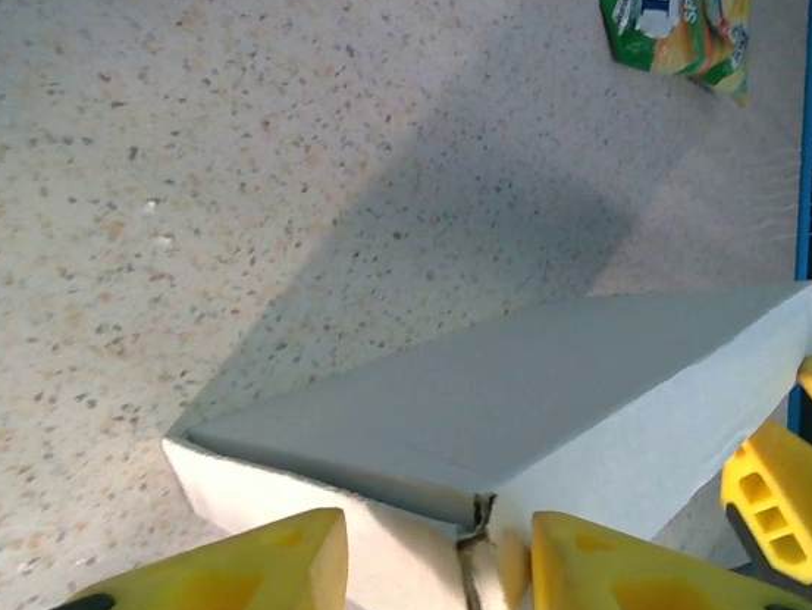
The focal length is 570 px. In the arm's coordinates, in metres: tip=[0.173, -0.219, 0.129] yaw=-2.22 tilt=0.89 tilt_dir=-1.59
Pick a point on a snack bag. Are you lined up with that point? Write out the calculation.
Snack bag: pixel (679, 25)
Where the gripper would land if it went straight down: (436, 543)
Gap right in the picture ~ 0.300 m
Gap up in the picture ~ 0.230 m
Picture right, in the arm's axes = (cos(yaw), sin(yaw)) = (cos(-2.22), sin(-2.22)) = (-0.605, -0.797)
Picture up, in the arm's axes = (-sin(yaw), cos(yaw)) = (0.797, -0.605)
Move = gap right * picture right + gap up * picture up = 0.300 * (-0.605, -0.797) + 0.230 * (0.797, -0.605) = (0.002, -0.378) m
Target = tip + move = (0.173, -0.219) + (0.002, -0.378) = (0.175, -0.597) m
Length of the move = sqrt(0.002**2 + (-0.378)**2) = 0.378 m
Lined up (within 0.02 m)? 0.378 >= 0.02, so no
